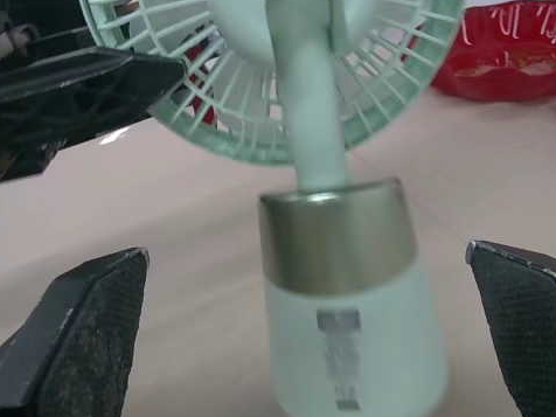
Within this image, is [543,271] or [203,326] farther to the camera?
[203,326]

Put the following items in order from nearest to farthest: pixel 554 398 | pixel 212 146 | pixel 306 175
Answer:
pixel 554 398, pixel 306 175, pixel 212 146

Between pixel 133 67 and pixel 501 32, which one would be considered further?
pixel 501 32

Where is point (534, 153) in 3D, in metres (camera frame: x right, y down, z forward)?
(0.215, -0.046, 0.383)

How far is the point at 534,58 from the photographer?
0.543 meters

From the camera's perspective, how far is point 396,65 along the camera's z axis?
0.618 feet

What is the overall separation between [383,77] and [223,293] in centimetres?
18.0

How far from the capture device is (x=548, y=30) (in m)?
0.548

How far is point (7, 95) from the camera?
0.157 m

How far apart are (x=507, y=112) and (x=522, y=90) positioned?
26 mm

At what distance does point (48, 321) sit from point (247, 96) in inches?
5.60

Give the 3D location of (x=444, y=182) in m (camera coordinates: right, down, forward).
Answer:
(0.134, -0.021, 0.369)

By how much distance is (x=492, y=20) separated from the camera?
576mm

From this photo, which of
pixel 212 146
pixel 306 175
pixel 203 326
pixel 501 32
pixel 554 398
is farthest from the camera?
pixel 501 32

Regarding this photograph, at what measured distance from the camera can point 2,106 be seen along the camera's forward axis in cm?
15.8

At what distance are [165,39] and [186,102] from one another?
0.025 metres

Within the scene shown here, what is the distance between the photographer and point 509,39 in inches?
22.47

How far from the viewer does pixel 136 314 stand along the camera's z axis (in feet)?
0.294

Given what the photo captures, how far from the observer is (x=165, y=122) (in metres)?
0.186

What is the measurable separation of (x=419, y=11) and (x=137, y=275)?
0.150 meters

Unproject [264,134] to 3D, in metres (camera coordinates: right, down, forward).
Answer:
(-0.006, -0.032, 0.199)

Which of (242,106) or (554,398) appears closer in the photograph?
(554,398)

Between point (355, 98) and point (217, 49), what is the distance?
62mm
